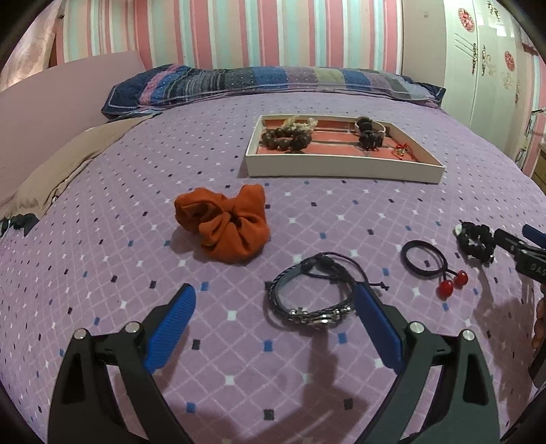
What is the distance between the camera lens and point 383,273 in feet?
0.555

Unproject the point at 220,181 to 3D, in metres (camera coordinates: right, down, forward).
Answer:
(-0.077, -0.062, 0.294)

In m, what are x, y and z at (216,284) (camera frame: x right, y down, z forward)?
(-0.048, 0.051, 0.169)

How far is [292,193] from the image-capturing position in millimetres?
263

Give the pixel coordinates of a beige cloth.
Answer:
(61, 170)

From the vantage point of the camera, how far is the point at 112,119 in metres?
0.883

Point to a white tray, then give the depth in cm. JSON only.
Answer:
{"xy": [344, 168], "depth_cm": 28.1}

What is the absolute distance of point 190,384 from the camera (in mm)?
106

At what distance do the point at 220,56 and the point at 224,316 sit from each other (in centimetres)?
183.4

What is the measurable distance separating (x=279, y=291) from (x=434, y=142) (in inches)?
24.65

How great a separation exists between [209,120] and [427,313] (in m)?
0.683

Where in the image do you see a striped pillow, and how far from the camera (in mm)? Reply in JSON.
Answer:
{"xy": [273, 82], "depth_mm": 916}

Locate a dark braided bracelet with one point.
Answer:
[312,295]

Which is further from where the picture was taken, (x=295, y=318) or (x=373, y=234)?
(x=373, y=234)

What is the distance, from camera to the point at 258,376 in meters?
0.114

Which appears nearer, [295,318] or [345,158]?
[295,318]

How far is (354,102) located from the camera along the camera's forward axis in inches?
29.55

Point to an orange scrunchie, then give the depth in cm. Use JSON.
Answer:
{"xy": [225, 222], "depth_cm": 17.8}

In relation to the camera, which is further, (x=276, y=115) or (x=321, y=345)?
(x=276, y=115)

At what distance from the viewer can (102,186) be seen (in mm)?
326

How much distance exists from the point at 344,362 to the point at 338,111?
689 mm

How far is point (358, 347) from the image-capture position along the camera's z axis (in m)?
0.125
